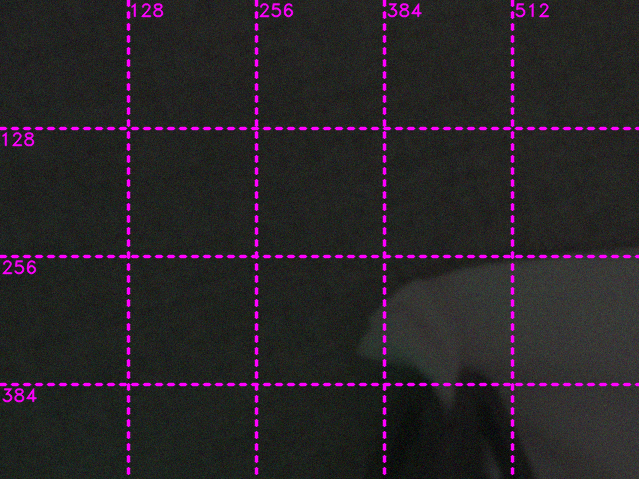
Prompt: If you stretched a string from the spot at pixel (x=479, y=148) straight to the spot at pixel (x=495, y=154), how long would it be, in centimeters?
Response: 0.3 centimetres.

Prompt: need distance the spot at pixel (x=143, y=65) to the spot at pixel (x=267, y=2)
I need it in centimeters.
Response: 2.2 centimetres.

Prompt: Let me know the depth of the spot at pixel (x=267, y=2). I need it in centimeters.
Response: 11.8 centimetres.

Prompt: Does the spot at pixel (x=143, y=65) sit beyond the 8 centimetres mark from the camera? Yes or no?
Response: Yes.

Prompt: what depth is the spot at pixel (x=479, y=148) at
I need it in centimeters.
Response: 10.6 centimetres.

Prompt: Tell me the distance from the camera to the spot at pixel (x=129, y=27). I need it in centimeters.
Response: 11.9 centimetres.

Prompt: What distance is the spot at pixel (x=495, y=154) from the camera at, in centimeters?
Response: 10.5 centimetres.

